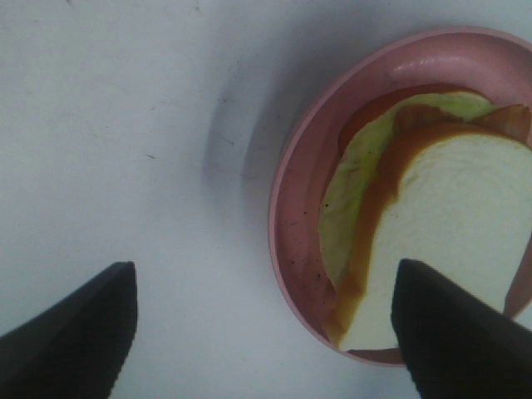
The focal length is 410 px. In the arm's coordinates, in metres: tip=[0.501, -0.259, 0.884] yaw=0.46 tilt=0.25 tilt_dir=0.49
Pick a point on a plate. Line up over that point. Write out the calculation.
Plate: pixel (485, 60)
Where the gripper would land: (207, 163)
Offset right in the image ≈ 0.158 m
Offset up in the image ≈ 0.056 m
Image right, in the arm's axes = (cos(yaw), sin(yaw)) = (cos(0.46), sin(0.46)) = (0.896, 0.444)
Image up, in the arm's axes = (-sin(yaw), cos(yaw)) = (-0.444, 0.896)
Move = offset right * image right + offset up * image up = 0.158 * (0.896, 0.444) + 0.056 * (-0.444, 0.896) = (0.117, 0.120) m
New position = tip + move = (0.501, -0.259) + (0.117, 0.120) = (0.618, -0.139) m
Length of the move = sqrt(0.117^2 + 0.120^2) = 0.168 m
Lined up already (within 0.02 m)? 0.168 >= 0.02, so no
